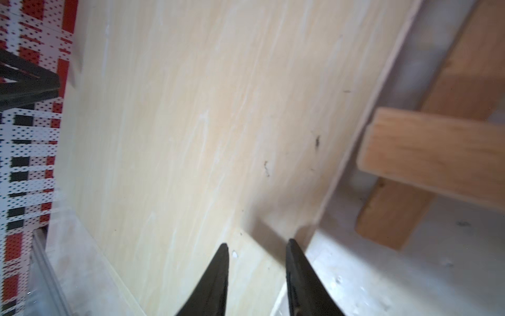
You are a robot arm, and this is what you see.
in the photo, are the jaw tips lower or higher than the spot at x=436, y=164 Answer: The jaw tips are lower in the photo.
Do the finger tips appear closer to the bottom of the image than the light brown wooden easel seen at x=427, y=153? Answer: Yes.
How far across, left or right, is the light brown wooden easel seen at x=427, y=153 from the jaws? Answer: Best guess: 52 millimetres to the right.
